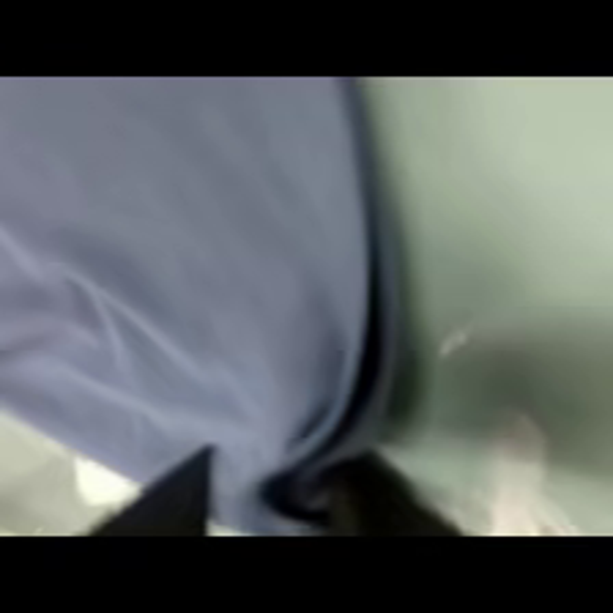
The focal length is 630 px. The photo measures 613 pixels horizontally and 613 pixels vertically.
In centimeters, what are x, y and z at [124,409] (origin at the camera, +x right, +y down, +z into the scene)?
(-5.7, 2.7, 25.1)

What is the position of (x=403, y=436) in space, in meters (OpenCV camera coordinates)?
(0.036, 0.025, 0.164)

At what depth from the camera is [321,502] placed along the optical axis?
187mm

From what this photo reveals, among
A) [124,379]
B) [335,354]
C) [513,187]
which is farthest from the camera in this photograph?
[124,379]

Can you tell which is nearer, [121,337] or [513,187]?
[513,187]

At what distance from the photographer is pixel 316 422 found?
0.599 feet

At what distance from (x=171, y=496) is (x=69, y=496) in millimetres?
233

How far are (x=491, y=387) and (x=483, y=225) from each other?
1.53 inches

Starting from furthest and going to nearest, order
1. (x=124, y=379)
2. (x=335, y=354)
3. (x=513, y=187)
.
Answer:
1. (x=124, y=379)
2. (x=335, y=354)
3. (x=513, y=187)

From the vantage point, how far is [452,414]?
149mm

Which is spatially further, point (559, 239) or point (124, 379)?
point (124, 379)

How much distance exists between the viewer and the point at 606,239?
106mm

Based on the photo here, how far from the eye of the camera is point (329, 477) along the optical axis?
0.182m

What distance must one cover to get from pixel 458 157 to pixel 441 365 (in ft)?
0.161

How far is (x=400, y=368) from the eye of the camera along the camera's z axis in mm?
150

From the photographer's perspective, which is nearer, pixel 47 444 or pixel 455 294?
pixel 455 294

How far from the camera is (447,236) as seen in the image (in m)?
0.122

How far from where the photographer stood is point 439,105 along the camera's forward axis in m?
0.108

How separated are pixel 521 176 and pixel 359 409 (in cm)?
7.8

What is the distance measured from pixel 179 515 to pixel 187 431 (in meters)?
0.094

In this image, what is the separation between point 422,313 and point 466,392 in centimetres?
2.2

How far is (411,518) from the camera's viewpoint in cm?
14.0

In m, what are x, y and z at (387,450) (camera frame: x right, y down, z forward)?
(0.033, 0.030, 0.172)
